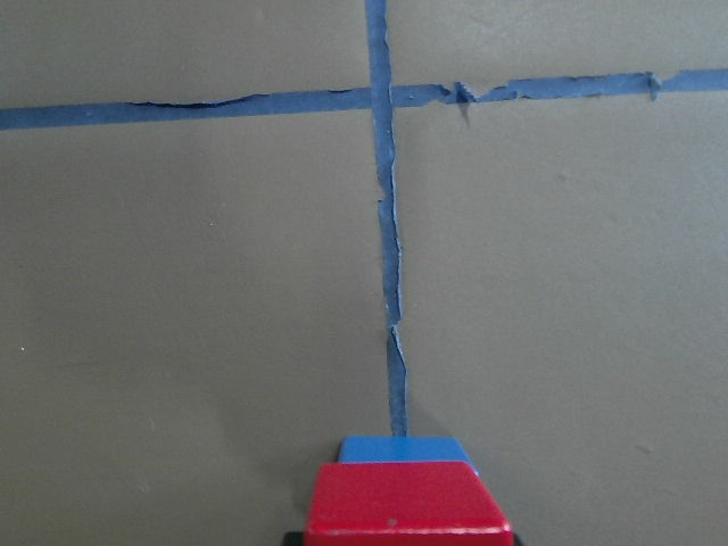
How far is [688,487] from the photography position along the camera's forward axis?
0.765 ft

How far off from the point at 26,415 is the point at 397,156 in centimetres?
20.4

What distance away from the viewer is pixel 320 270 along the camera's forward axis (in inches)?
9.42

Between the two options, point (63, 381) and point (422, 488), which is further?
point (63, 381)

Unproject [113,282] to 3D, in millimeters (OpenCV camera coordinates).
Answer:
(-114, 3, 239)

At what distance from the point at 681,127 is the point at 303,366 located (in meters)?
0.205

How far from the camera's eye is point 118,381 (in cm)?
23.7

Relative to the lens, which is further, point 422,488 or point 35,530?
point 35,530

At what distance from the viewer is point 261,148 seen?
0.795 ft

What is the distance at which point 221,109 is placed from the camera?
244 mm

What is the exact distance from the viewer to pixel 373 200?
0.241m

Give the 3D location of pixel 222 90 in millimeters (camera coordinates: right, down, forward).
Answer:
(-66, -86, 244)

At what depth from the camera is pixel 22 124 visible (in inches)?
9.58

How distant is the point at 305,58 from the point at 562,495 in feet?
0.750

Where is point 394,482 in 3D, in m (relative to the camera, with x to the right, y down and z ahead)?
(0.009, 0.064, 0.163)

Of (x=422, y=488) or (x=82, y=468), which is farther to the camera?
(x=82, y=468)

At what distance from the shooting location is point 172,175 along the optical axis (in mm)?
242

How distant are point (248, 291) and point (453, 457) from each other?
0.370 ft

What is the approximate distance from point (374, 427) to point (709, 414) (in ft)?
0.490

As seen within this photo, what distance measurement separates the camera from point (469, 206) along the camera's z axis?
24.1 centimetres

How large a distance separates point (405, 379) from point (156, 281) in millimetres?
121
